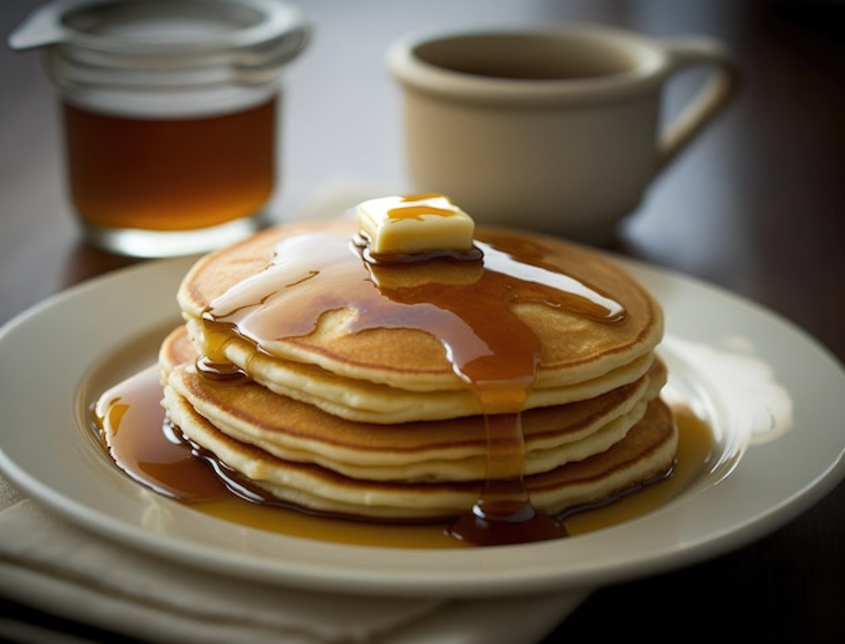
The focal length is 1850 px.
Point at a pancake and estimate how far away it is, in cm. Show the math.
Position in the image: (419, 370)
Endpoints: (159, 354), (662, 386)
Span in pixels = sqrt((662 - 159)^2 + (386 - 354)^2) = 504 px
True span ≈ 12.0 cm
Distance from the camera = focal length * true span / span in pixels = 1850 * 12.0 / 504 = 44.0 cm
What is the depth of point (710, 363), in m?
0.521
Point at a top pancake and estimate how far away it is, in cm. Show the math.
Position in the image: (393, 296)
Endpoints: (178, 292), (660, 324)
Span in pixels = sqrt((660 - 178)^2 + (324 - 292)^2) = 483 px
True span ≈ 11.8 cm
Distance from the camera = focal length * true span / span in pixels = 1850 * 11.8 / 483 = 45.2 cm
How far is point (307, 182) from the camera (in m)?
0.709
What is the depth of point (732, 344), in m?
0.529
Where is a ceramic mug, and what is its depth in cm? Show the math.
Position in the image: (550, 119)
Endpoints: (406, 127), (728, 103)
Span in pixels = sqrt((728 - 406)^2 + (127 - 103)^2) = 323 px
True span ≈ 10.9 cm
Distance from the camera = focal length * true span / span in pixels = 1850 * 10.9 / 323 = 62.4 cm
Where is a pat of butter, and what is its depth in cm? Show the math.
Position in the image: (415, 224)
Endpoints: (358, 220), (474, 227)
Span in pixels = sqrt((474 - 358)^2 + (227 - 220)^2) = 116 px
True span ≈ 2.9 cm
Distance from the camera = focal length * true span / span in pixels = 1850 * 2.9 / 116 = 46.2 cm
